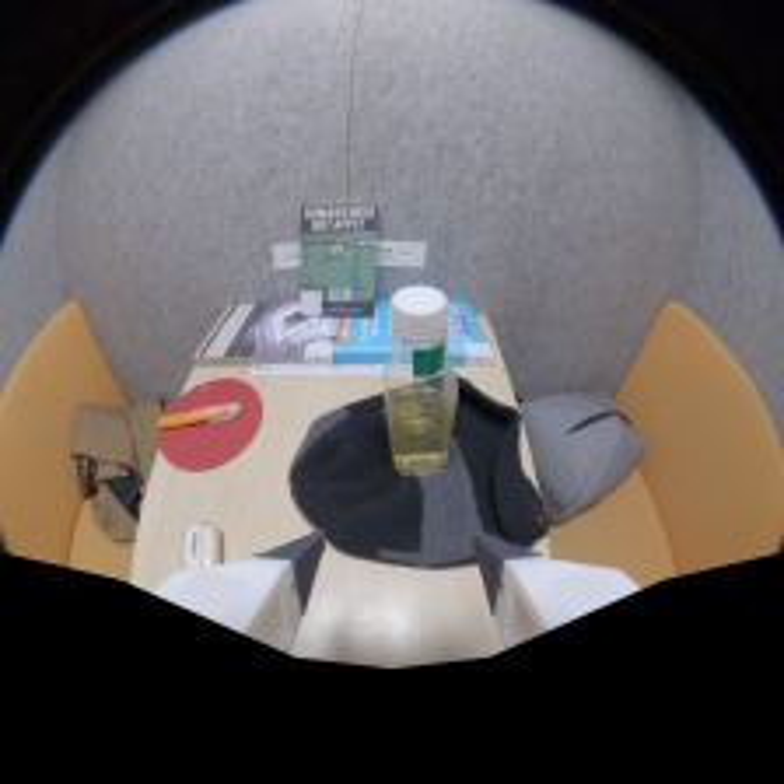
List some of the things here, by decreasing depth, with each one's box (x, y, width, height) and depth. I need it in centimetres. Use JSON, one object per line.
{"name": "white eraser", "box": [301, 290, 21, 28], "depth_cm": 52.1}
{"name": "gray bag", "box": [522, 392, 122, 130], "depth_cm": 52.0}
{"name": "blue book", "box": [332, 301, 162, 67], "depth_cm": 48.7}
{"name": "green book", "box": [301, 203, 77, 115], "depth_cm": 47.4}
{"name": "white eraser", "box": [304, 343, 28, 21], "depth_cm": 46.6}
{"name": "orange pen", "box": [158, 402, 84, 28], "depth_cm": 37.7}
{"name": "red round coaster", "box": [158, 378, 104, 94], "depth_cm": 34.2}
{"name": "clear plastic bottle", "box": [385, 287, 73, 189], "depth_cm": 23.5}
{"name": "white eraser", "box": [186, 522, 38, 45], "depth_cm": 23.1}

